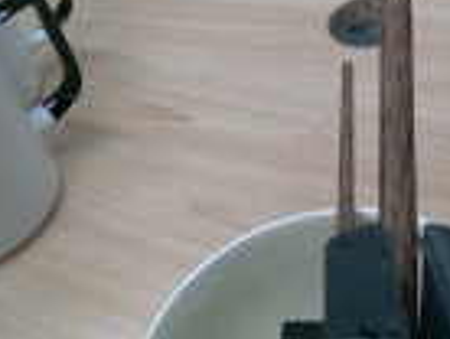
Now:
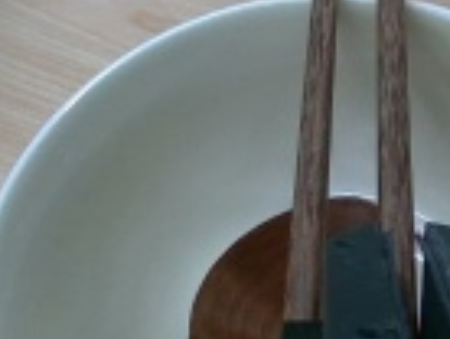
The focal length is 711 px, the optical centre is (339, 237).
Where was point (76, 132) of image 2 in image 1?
[185, 304]
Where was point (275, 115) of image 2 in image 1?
[311, 286]
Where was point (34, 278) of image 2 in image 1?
out of view
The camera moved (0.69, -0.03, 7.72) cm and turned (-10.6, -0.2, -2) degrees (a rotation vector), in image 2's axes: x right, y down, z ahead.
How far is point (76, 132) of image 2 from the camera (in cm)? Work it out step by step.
In image 1: (185, 304)
Lens distortion: small
Corrected for the turn = (185, 304) rotated by (10.6, 0.2, 2) degrees = (188, 167)
Parallax in x = 188 − 76 = 112 px
Pixels from centre = 188 − 339 = -151 px
Depth = (focal length × move right − pixels from centre × move ahead) ÷ parallax = (711 × 0.69 − (-151) × 7.72) ÷ 112 = (490.59 − (-1165.72)) ÷ 112 = 1656.31 ÷ 112 = 14.8 cm
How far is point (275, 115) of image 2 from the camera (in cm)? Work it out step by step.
In image 1: (311, 286)
Lens distortion: small
Corrected for the turn = (311, 286) rotated by (10.6, 0.2, 2) degrees = (314, 153)
Parallax in x = 314 − 275 = 39 px
Pixels from centre = 314 − 339 = -25 px
Depth = (focal length × move right − pixels from centre × move ahead) ÷ parallax = (711 × 0.69 − (-25) × 7.72) ÷ 39 = (490.59 − (-193)) ÷ 39 = 683.59 ÷ 39 = 17.5 cm
